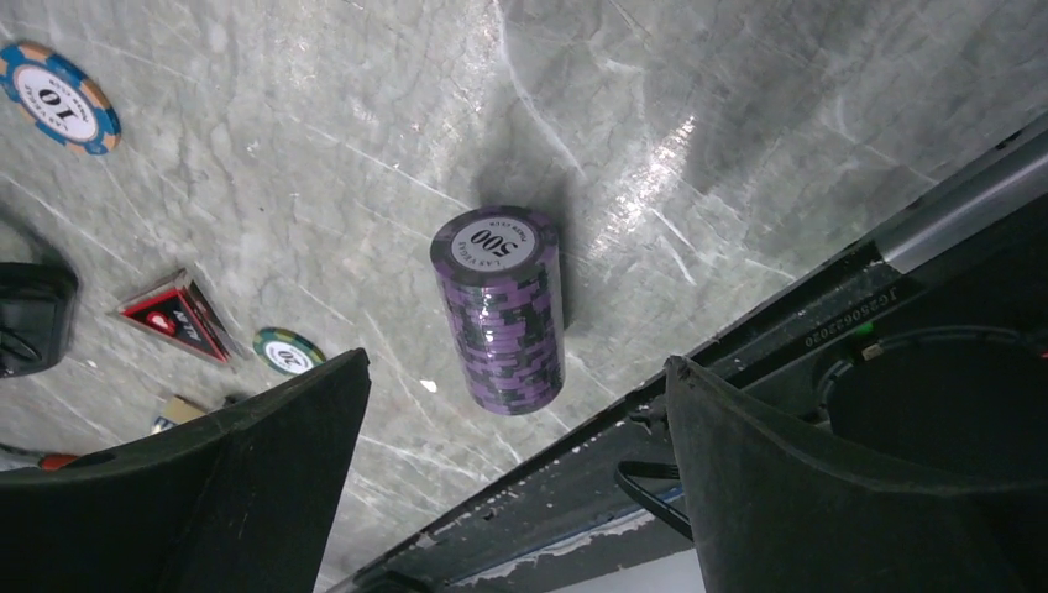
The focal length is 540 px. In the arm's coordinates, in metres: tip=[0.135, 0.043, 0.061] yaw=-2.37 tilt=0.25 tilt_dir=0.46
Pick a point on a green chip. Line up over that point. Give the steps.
Green chip: at (289, 352)
Where the gripper would land: (530, 311)
Gap right in the image ≈ -0.136 m
Gap up in the image ≈ -0.097 m
Image right, in the arm's axes = (cos(yaw), sin(yaw)) = (cos(-2.37), sin(-2.37)) = (-0.717, -0.697)
Image up, in the arm's axes = (-sin(yaw), cos(yaw)) = (0.697, -0.717)
Move = gap right × image right + gap up × image up = -0.136 × (-0.717, -0.697) + (-0.097) × (0.697, -0.717) = (0.030, 0.164) m
Goal = tip + move = (0.135, 0.043) + (0.030, 0.164) = (0.165, 0.207) m
Distance to move = √(0.030² + 0.164²) = 0.167 m
Lined up before moving (within 0.02 m)? 0.167 ≥ 0.02, so no
